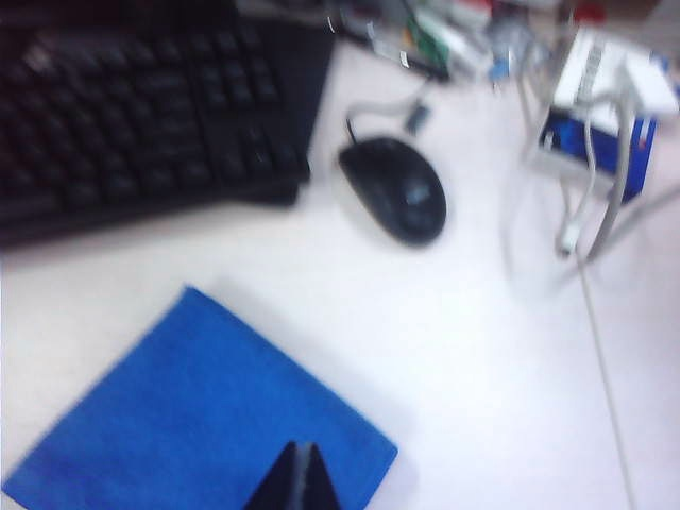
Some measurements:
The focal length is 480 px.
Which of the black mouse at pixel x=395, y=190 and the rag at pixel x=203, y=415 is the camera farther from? The black mouse
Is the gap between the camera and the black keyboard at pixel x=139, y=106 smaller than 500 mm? Yes
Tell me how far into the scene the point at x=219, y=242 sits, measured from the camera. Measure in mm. Approx. 360 mm
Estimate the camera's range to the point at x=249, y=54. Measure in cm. Approx. 37.7 cm
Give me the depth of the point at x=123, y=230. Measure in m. Approx. 0.356 m
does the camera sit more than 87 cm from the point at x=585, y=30 No
